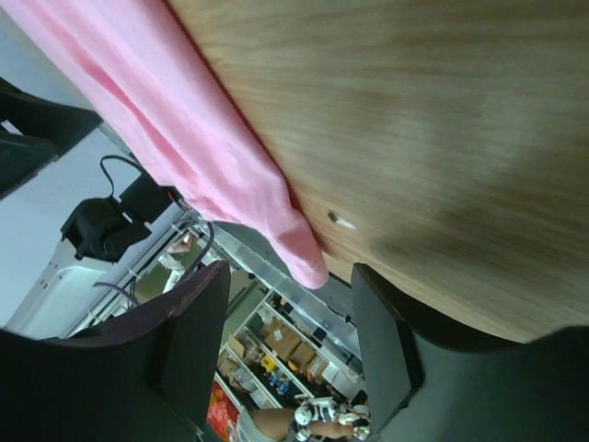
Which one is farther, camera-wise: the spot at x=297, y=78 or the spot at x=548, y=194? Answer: The spot at x=297, y=78, by depth.
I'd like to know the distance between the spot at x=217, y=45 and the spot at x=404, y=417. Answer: roughly 4.2 in
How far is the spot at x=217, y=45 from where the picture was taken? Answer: About 4.1 in from the camera.
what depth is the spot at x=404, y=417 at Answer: Roughly 3.1 in.
